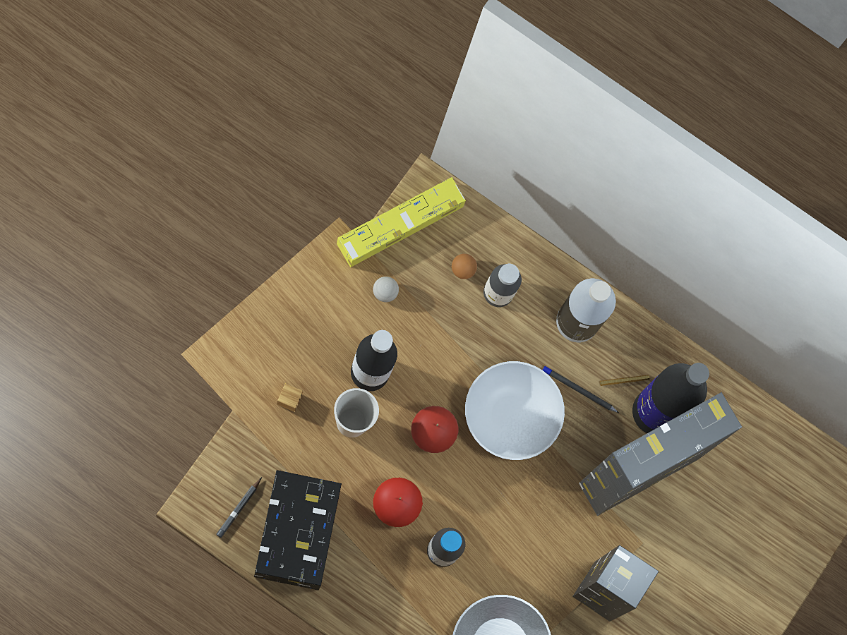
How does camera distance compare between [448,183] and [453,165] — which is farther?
[453,165]

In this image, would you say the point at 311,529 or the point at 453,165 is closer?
the point at 311,529

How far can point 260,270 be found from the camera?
14.323ft

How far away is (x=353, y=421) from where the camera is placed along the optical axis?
3406 mm

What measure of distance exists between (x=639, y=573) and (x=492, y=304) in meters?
0.52

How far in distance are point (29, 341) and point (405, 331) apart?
1112mm

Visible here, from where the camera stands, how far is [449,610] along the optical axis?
11.024 ft

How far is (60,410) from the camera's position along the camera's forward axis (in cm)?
426.5

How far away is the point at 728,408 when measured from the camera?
10.416 ft

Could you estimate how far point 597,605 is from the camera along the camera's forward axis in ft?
10.90

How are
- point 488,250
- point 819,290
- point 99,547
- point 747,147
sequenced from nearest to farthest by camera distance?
point 819,290
point 488,250
point 99,547
point 747,147

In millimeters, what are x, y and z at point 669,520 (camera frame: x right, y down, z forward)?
(377, 311, 3426)

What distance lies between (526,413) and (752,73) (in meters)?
1.39

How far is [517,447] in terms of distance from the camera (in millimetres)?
3415

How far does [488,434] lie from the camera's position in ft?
11.21

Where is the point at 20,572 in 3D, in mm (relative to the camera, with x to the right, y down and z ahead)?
(-757, 479, 4190)

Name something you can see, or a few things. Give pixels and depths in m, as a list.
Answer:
- box [615,583]: 3.185 m
- bottle [586,310]: 3.320 m

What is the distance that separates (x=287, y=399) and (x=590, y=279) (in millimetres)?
492
